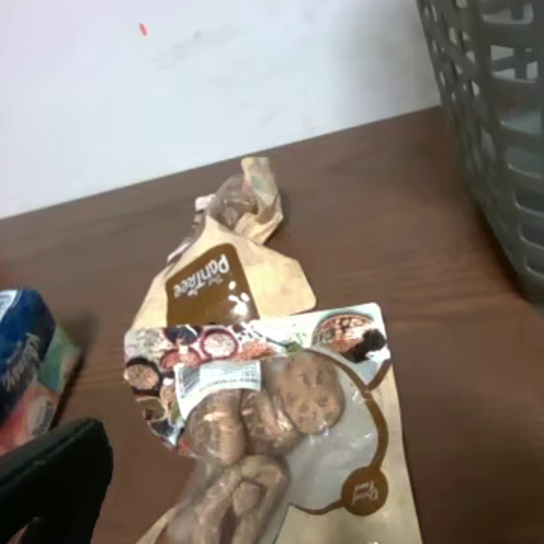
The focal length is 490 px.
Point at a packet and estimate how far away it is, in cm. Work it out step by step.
Position in the image: (272, 405)
Endpoints: (163, 442), (399, 422)
Span in the image = sqrt((399 - 163)**2 + (442 - 422)**2) = 237 px
Physical span ~ 12.8 cm
Depth = focal length * physical span / span in the image = 490 * 12.8 / 237 = 26.5 cm
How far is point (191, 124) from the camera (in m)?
0.61
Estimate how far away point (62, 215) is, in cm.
63.3
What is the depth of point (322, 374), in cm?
28.1
